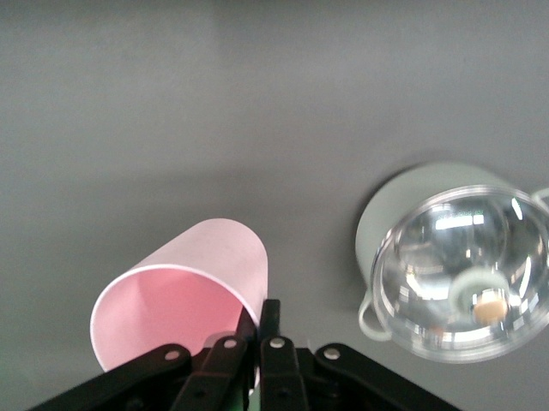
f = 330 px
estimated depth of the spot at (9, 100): 50 cm.
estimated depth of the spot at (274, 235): 56 cm.
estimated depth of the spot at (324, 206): 53 cm.
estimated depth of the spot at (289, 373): 10 cm.
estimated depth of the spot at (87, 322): 64 cm.
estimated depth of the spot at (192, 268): 14 cm.
